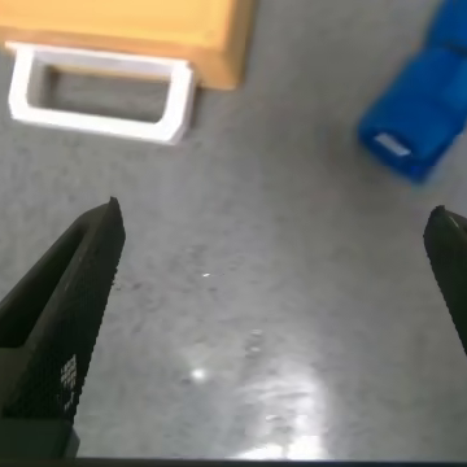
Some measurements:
Looking at the picture, what's the actual width of the white loop handle? Roughly is fine.

2in

What is the distance between the camera and the yellow drawer at [191, 30]? Roughly is fine.

11in

